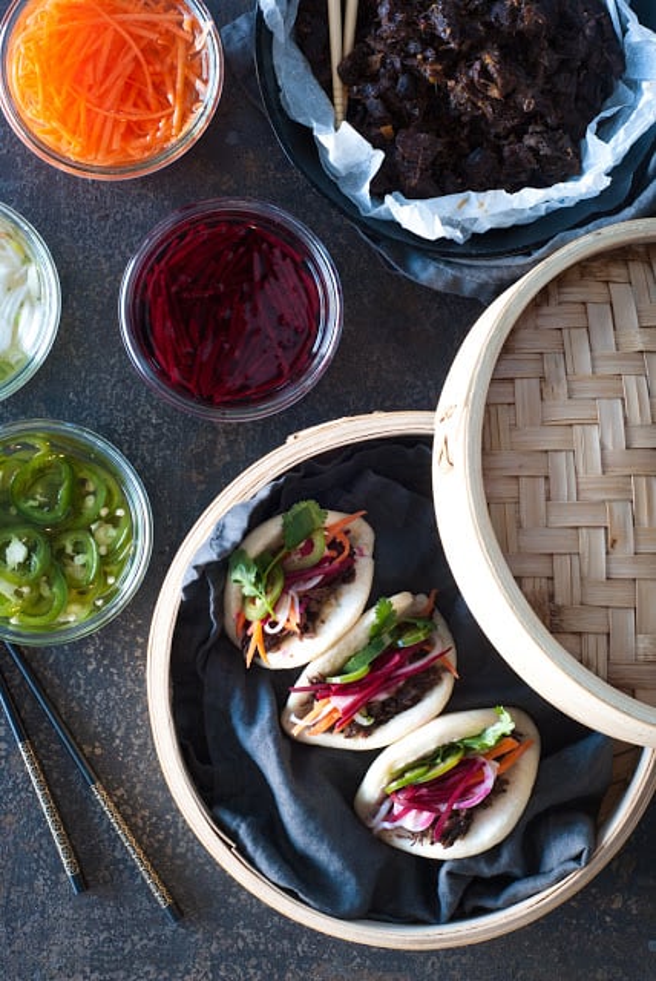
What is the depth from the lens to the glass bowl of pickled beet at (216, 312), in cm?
78.5
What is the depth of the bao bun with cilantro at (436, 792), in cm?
73.9
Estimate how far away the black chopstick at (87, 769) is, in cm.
79.0
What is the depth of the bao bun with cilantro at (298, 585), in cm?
74.0
